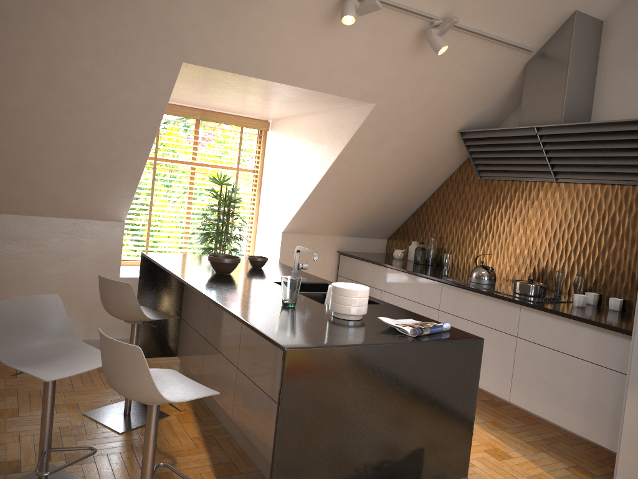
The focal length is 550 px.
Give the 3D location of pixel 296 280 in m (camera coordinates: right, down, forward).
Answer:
(-0.11, 0.31, 2.68)

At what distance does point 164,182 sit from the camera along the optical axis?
5.30m

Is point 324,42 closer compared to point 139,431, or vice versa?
point 139,431

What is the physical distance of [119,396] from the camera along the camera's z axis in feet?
12.1

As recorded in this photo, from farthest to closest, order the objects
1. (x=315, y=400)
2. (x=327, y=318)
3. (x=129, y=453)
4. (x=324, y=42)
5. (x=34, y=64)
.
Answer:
(x=324, y=42)
(x=34, y=64)
(x=129, y=453)
(x=327, y=318)
(x=315, y=400)

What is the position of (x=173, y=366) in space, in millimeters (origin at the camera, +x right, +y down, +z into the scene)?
(-1156, 1194, 4387)

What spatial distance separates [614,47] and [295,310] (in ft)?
9.73

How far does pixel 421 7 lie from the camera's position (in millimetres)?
3449

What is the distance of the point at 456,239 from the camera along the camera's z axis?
5033 mm

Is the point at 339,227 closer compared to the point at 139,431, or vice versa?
the point at 139,431

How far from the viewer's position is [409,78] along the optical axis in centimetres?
395

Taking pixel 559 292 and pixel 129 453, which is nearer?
pixel 129 453

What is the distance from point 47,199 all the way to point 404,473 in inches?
127

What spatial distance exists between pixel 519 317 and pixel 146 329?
2671 millimetres

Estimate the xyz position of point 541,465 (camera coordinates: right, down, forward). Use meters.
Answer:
(1.34, 1.50, 3.33)

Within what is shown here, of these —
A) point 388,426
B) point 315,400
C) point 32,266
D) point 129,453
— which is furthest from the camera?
point 32,266

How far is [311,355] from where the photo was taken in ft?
6.68

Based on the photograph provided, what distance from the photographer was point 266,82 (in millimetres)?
3729

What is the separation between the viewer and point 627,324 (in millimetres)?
3179

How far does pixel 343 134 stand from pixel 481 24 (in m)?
1.33

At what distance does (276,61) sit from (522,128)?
1864mm

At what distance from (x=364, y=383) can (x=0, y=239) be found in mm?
3287

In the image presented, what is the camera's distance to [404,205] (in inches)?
213
